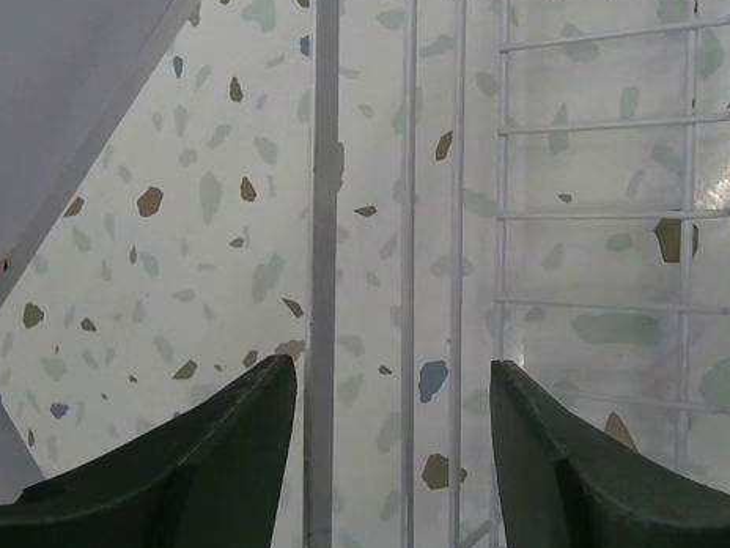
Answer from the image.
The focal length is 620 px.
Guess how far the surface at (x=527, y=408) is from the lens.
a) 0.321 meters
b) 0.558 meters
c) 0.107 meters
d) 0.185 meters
c)
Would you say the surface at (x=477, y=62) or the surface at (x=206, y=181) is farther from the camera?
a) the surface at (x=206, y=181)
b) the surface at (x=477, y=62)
a)
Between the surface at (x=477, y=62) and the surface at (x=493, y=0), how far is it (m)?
0.024 meters
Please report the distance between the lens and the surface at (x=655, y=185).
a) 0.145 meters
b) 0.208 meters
b)
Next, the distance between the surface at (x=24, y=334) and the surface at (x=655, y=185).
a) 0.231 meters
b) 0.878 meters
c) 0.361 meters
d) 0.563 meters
c)
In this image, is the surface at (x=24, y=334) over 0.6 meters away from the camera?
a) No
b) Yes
a)
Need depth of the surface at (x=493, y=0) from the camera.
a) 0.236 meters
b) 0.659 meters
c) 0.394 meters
a)
